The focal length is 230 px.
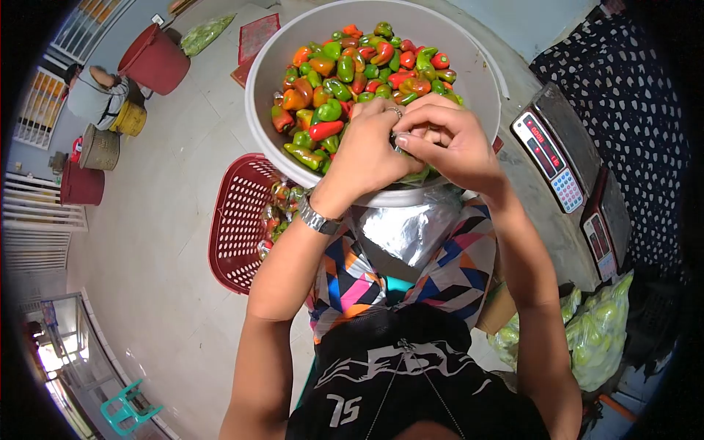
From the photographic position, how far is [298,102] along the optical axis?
43.2 centimetres

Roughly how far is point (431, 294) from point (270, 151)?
1.485 feet

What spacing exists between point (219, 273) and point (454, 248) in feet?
2.266

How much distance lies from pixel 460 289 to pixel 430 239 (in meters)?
0.152

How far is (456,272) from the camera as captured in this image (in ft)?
1.506

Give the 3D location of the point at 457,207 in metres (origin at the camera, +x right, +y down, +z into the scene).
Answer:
(0.263, -0.027, 0.517)

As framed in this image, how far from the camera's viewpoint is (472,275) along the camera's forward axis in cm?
44.0

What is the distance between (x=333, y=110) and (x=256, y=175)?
465 millimetres

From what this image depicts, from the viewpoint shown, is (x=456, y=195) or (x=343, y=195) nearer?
(x=343, y=195)

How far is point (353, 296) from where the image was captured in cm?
46.5

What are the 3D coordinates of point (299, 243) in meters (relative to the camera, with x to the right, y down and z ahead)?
(-0.062, 0.031, 0.271)

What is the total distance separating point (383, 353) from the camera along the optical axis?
29.8 cm

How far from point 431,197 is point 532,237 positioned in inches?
12.33

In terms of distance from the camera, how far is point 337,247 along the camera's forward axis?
0.496m

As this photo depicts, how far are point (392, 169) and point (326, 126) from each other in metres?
0.237

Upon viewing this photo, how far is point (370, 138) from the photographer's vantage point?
245 millimetres

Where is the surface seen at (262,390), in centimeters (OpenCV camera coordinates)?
(-9.8, 19.2, 18.4)

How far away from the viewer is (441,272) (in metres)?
0.487

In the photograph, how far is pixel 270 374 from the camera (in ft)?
0.653
